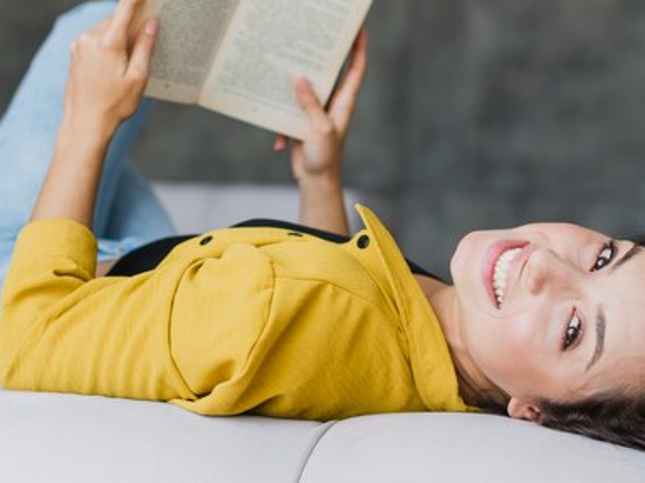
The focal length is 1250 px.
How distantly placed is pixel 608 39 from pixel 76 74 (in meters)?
1.96

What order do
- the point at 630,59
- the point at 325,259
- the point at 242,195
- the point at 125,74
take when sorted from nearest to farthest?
the point at 325,259 < the point at 125,74 < the point at 242,195 < the point at 630,59

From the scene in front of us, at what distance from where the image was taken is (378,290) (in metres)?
1.21

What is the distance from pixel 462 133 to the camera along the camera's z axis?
322 cm

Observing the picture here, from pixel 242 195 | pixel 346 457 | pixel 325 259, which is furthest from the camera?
pixel 242 195

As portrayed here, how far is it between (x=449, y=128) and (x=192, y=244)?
194cm

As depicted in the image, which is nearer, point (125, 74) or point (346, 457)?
point (346, 457)

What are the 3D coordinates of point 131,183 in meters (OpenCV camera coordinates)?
(-0.31, -0.09, 2.06)

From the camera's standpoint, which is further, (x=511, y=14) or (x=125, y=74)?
(x=511, y=14)

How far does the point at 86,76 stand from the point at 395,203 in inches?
71.6

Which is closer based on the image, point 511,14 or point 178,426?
point 178,426

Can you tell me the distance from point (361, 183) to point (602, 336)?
2102 millimetres

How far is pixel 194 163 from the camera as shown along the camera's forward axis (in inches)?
134

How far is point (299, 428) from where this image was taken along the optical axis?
1.03 meters

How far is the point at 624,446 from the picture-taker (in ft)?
3.24

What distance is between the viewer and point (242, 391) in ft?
3.44

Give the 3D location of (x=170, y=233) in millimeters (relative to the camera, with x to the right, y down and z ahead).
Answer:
(-251, -12, 2078)

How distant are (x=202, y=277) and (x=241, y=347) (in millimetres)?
112

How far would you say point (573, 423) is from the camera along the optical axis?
46.6 inches

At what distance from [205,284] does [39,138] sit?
0.78 metres

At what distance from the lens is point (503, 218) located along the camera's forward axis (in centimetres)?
319

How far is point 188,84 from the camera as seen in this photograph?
1593 millimetres

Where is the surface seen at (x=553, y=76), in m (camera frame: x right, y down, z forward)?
(0.59, -0.42, 3.18)
